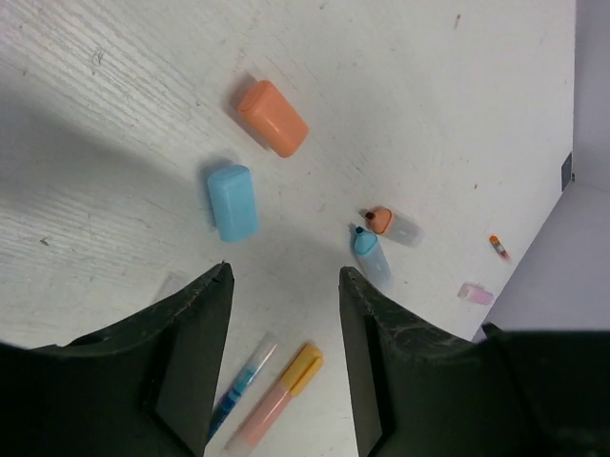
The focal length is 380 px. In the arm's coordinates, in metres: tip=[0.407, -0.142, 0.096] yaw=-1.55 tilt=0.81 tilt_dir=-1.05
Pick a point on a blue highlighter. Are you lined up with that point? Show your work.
Blue highlighter: pixel (230, 183)
Spot straight below the gripper: (188, 207)
Offset right in the picture ≈ 0.016 m
Offset up in the picture ≈ 0.015 m
Picture right, in the arm's axes = (cos(yaw), sin(yaw)) = (cos(-1.55), sin(-1.55)) = (0.021, -1.000)
Picture up, in the arm's axes = (-sin(yaw), cos(yaw)) = (1.000, 0.021)
Move = offset right × picture right + offset up × picture up = 0.016 × (0.021, -1.000) + 0.015 × (1.000, 0.021) = (0.015, -0.016) m
Goal = tip + move = (0.407, -0.142) + (0.015, -0.016) = (0.422, -0.158) m
Distance to move = √(0.015² + (-0.016)²) = 0.022 m
Lined up (within 0.02 m)? 0.022 ≥ 0.02, so no
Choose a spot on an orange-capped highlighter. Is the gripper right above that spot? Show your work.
Orange-capped highlighter: pixel (263, 109)
Spot straight below the gripper: (188, 207)
Offset right in the picture ≈ 0.037 m
Offset up in the picture ≈ 0.049 m
Picture right, in the arm's axes = (cos(yaw), sin(yaw)) = (cos(-1.55), sin(-1.55)) = (0.021, -1.000)
Picture up, in the arm's axes = (-sin(yaw), cos(yaw)) = (1.000, 0.021)
Move = offset right × picture right + offset up × picture up = 0.037 × (0.021, -1.000) + 0.049 × (1.000, 0.021) = (0.050, -0.036) m
Goal = tip + move = (0.407, -0.142) + (0.050, -0.036) = (0.457, -0.178) m
Distance to move = √(0.050² + (-0.036)²) = 0.062 m
Lined up (within 0.02 m)? 0.062 ≥ 0.02, so no
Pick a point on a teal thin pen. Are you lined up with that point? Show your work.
Teal thin pen: pixel (265, 347)
Spot straight below the gripper: (188, 207)
Offset right in the picture ≈ 0.045 m
Offset up in the picture ≈ -0.142 m
Picture right, in the arm's axes = (cos(yaw), sin(yaw)) = (cos(-1.55), sin(-1.55)) = (0.021, -1.000)
Picture up, in the arm's axes = (-sin(yaw), cos(yaw)) = (1.000, 0.021)
Move = offset right × picture right + offset up × picture up = 0.045 × (0.021, -1.000) + (-0.142) × (1.000, 0.021) = (-0.141, -0.048) m
Goal = tip + move = (0.407, -0.142) + (-0.141, -0.048) = (0.266, -0.190) m
Distance to move = √((-0.141)² + (-0.048)²) = 0.149 m
Lined up (within 0.02 m)? 0.149 ≥ 0.02, so no
